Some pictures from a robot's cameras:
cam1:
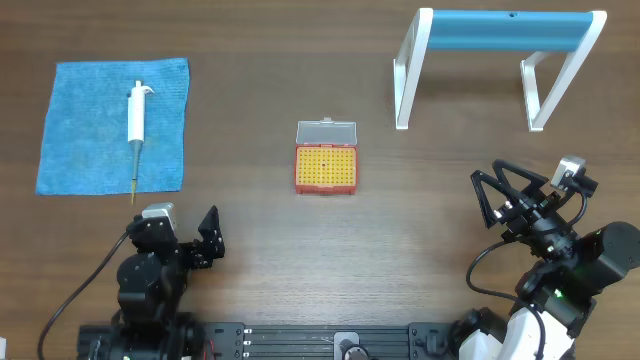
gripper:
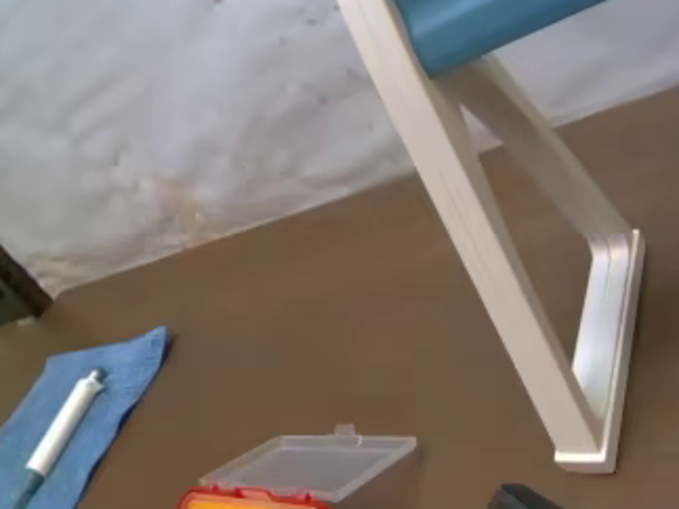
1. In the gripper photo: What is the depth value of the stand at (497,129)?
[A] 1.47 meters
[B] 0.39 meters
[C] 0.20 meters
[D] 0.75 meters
B
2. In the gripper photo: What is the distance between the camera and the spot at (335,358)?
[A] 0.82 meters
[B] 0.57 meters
B
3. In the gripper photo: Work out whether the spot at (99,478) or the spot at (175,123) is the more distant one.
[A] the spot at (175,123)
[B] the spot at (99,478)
A
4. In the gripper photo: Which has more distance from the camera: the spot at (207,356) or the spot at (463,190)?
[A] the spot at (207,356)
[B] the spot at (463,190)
A
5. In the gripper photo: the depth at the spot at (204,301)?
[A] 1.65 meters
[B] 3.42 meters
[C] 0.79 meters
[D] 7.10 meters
C
